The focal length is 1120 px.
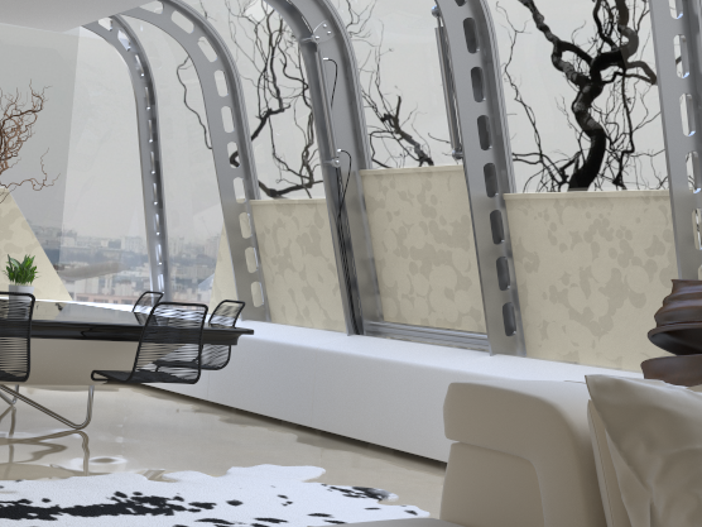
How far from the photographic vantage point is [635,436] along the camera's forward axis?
2.51 metres

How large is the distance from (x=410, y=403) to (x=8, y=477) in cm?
256

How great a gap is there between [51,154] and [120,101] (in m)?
0.80

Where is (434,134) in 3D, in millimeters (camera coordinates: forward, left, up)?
(7442, -561, 858)

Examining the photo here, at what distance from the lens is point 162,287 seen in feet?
36.6

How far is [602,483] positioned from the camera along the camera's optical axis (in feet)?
8.61

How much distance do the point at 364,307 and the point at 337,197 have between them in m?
0.82

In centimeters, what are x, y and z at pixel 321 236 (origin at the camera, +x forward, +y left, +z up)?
(868, 23, 20)

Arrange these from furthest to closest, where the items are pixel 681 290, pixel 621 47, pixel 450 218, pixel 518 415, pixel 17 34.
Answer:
pixel 17 34 > pixel 450 218 > pixel 621 47 > pixel 681 290 > pixel 518 415

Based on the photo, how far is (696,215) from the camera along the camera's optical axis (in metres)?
5.85

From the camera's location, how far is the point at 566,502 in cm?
270

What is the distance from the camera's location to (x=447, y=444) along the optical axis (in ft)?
22.5

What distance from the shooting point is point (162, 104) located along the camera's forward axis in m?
10.5

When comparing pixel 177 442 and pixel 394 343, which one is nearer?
pixel 177 442

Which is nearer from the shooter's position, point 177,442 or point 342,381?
point 177,442

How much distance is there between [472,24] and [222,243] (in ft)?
12.6

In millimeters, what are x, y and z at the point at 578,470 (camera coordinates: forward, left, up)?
(2683, -552, -502)

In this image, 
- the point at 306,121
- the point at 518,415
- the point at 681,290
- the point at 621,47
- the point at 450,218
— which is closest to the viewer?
the point at 518,415

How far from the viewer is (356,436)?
7.60 meters

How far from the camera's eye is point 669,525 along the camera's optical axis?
2.42 m

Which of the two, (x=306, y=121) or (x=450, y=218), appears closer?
(x=450, y=218)

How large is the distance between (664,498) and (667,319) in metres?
2.42

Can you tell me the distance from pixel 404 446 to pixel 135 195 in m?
4.74
